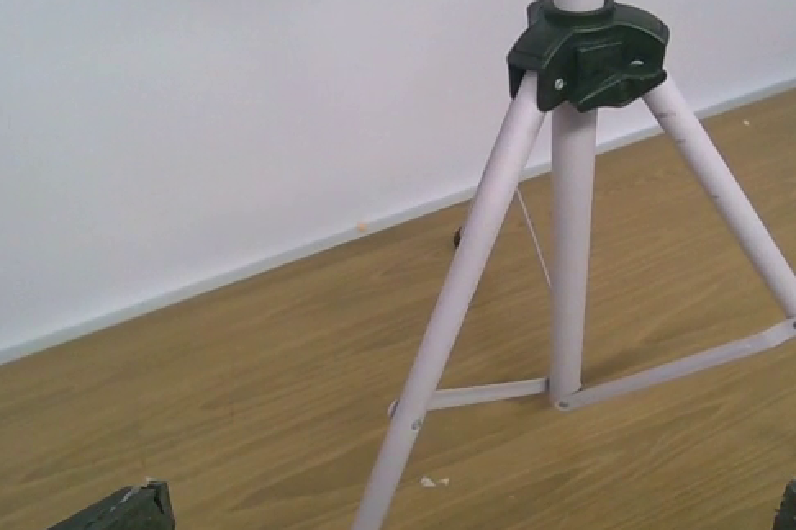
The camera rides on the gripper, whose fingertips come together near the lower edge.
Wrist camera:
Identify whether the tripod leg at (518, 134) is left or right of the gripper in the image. From what I can see, right.
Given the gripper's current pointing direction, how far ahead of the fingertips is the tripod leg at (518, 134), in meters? Roughly 0.170 m.
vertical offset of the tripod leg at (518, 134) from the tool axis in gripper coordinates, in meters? The gripper should go 0.022 m up.
